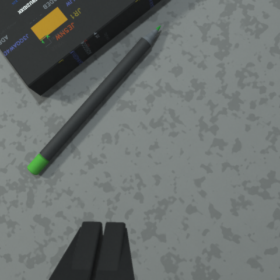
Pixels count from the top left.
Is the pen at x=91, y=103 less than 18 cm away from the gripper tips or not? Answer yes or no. Yes
